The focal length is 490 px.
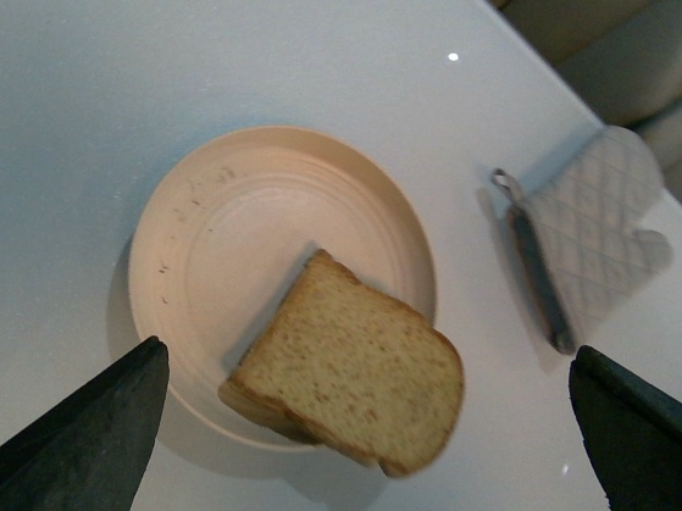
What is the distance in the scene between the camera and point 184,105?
0.356 metres

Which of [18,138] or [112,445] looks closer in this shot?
[112,445]

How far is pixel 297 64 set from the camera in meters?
0.413

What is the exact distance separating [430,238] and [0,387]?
32.4 cm

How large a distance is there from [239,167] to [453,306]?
0.683 ft

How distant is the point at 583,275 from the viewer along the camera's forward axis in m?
0.447

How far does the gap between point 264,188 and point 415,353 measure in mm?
160

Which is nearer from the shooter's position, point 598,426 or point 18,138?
point 598,426

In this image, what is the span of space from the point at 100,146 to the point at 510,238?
1.170ft

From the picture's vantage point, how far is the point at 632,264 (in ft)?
1.610

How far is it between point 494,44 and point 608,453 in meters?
0.535

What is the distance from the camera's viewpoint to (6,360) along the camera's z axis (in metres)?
0.266

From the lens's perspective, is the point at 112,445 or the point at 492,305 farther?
the point at 492,305

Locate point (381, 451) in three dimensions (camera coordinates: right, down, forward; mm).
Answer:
(24, 118, 293)

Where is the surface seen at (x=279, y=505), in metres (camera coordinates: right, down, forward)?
(-0.039, 0.160, 0.309)

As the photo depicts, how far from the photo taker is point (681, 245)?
23.26 inches

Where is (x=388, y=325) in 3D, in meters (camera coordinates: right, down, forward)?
(0.032, 0.047, 0.333)

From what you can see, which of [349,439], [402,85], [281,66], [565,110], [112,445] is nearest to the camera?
[112,445]

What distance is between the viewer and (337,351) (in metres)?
0.314

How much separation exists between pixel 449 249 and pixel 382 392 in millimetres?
163

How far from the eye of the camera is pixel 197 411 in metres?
0.269

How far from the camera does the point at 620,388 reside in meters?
0.086

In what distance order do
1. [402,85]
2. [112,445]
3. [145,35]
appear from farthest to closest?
[402,85]
[145,35]
[112,445]
